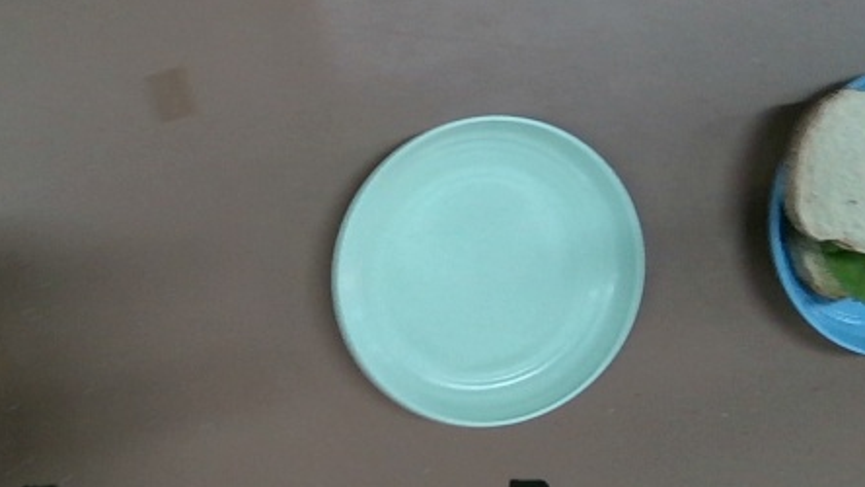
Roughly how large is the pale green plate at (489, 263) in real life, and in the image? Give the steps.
True size ~ 20.1 cm
Edges: (334, 271), (643, 271)
Size in pixels = 643 - 334 = 309 px
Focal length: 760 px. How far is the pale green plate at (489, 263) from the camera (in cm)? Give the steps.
Distance = focal length * true size / size in pixels = 760 * 20.1 / 309 = 49.4 cm
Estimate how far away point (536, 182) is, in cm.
48.8
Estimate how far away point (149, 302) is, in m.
0.483
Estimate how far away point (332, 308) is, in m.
0.495
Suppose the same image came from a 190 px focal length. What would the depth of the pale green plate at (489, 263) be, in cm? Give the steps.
Distance = focal length * true size / size in pixels = 190 * 20.1 / 309 = 12.4 cm
